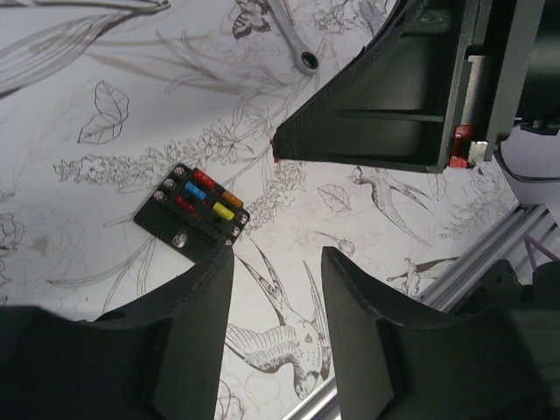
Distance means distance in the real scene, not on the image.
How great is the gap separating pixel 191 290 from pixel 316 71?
1.335ft

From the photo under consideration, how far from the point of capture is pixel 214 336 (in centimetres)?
10.5

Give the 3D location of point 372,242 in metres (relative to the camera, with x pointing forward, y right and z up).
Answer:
(0.411, 0.110, -0.038)

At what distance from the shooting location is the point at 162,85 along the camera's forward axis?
340 millimetres

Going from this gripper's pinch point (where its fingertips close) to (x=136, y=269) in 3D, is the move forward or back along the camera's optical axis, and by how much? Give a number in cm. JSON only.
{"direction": "forward", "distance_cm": 13.2}

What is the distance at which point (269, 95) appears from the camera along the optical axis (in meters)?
0.400

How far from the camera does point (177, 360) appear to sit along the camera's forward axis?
0.068 metres

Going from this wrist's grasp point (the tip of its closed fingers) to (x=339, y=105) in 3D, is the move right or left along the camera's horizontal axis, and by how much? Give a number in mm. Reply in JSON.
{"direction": "right", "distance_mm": 34}

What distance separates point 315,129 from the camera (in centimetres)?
16.9

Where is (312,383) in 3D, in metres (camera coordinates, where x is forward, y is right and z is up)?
(0.326, 0.031, -0.165)

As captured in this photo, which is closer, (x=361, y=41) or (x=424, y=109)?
(x=424, y=109)

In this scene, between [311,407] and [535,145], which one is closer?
[311,407]

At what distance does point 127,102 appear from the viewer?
318 mm

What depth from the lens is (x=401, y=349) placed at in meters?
0.052

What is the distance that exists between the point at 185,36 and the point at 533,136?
1.910 ft

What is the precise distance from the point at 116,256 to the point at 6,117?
0.139 m

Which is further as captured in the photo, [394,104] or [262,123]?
[262,123]

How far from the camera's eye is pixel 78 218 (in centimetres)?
27.3

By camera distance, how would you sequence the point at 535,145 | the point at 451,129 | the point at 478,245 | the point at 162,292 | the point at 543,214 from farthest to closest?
the point at 543,214 → the point at 535,145 → the point at 478,245 → the point at 451,129 → the point at 162,292

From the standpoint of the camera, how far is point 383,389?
2.54 inches

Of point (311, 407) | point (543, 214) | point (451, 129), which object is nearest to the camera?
point (451, 129)

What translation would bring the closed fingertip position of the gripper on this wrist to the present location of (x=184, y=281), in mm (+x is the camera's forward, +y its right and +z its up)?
(-50, -22, -3)

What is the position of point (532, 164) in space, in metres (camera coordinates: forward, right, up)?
(0.604, 0.449, 0.084)

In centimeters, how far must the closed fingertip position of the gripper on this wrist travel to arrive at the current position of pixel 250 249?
18.8

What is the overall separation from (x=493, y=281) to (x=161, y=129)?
0.457m

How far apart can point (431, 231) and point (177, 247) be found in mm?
342

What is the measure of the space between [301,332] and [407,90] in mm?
252
